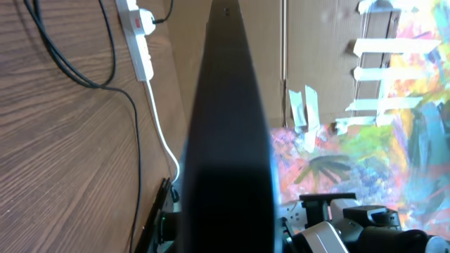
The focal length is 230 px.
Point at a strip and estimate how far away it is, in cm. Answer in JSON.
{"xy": [399, 46], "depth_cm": 89.7}
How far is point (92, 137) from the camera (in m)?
0.352
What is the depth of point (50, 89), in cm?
27.8
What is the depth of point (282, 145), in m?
1.086
